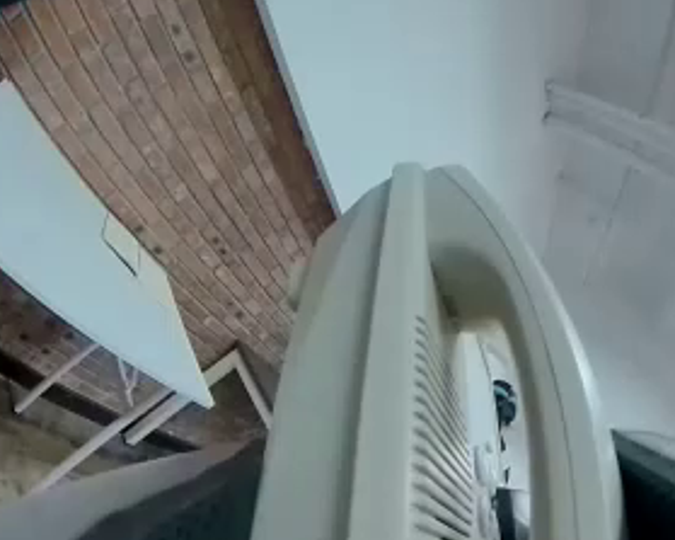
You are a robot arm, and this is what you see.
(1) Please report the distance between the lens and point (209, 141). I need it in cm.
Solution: 117.1 cm
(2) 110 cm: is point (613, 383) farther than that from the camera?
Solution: yes
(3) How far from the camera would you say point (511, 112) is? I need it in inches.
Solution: 62.9 in
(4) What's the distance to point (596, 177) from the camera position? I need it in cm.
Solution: 200.7 cm
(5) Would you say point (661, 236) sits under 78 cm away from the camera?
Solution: no
